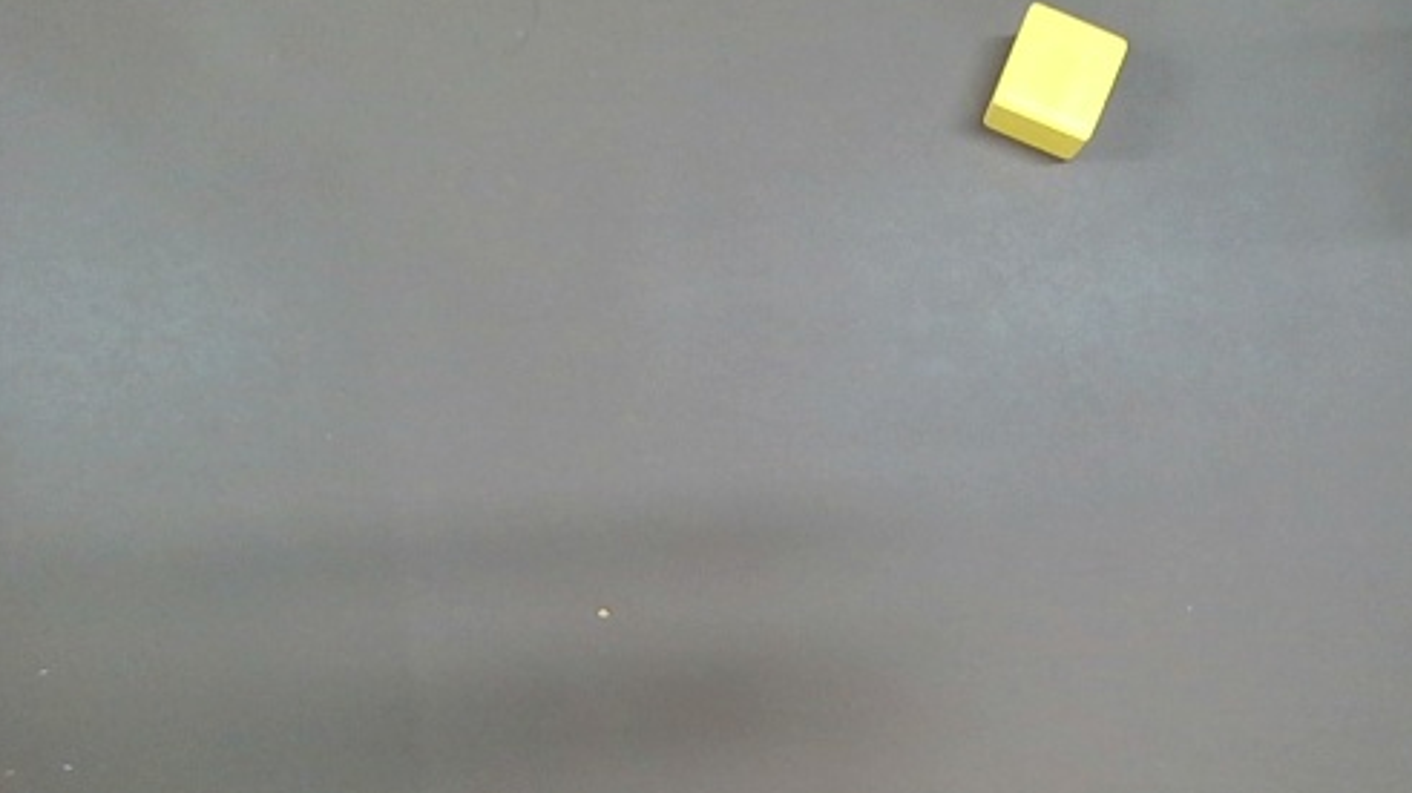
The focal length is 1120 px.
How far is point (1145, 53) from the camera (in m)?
0.559
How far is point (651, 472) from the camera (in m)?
0.589
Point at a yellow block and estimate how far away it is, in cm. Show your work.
Location: (1065, 61)
Edges: (1008, 63), (1104, 103)
Span in the image = √((1104 - 1008)² + (103 - 63)²) = 104 px
Real span ≈ 4.8 cm
Depth = focal length · real span / span in the image = 1120 · 4.8 / 104 = 51.7 cm
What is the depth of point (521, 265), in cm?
57.7
